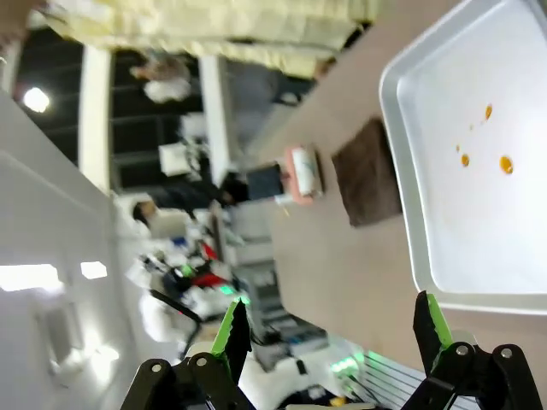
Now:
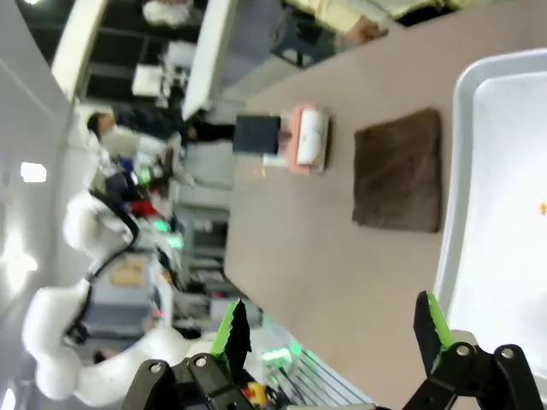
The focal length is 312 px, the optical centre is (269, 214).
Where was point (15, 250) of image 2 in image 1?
[95, 344]
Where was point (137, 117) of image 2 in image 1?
[172, 197]
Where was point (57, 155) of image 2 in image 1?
[109, 248]
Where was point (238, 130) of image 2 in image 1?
[250, 183]
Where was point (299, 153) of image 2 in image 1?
[299, 187]
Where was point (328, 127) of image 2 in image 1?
[316, 159]
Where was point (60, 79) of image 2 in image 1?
[91, 177]
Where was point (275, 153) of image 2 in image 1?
[282, 192]
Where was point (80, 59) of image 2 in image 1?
[104, 153]
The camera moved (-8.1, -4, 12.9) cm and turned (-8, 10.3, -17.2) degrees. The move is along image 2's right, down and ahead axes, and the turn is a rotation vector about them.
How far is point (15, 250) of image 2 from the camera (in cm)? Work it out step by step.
Same point in image 1: (95, 344)
Lens distortion: too large to triangulate
Estimated depth ≈ 281.2 cm
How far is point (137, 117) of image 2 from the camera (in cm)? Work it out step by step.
Same point in image 1: (172, 197)
Lens distortion: too large to triangulate
Estimated depth ≈ 206.4 cm
